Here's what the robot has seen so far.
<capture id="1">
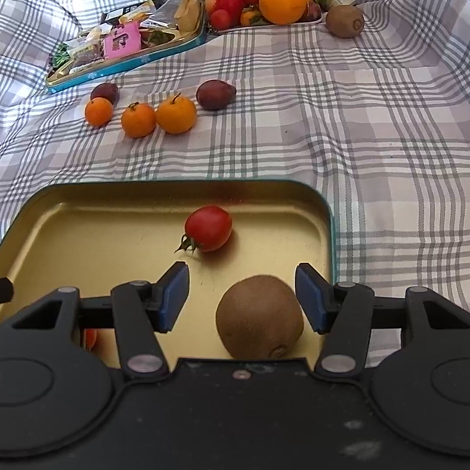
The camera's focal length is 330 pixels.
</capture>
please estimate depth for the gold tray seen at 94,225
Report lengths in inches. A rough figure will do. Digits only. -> 12
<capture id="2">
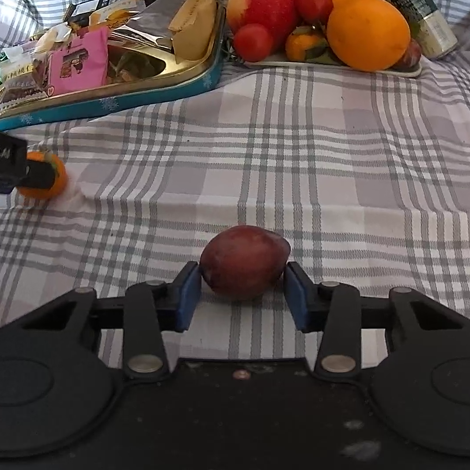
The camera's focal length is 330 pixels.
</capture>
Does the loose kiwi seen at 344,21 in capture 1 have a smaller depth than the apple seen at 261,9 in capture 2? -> Nope
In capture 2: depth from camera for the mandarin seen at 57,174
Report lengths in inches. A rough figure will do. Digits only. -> 8
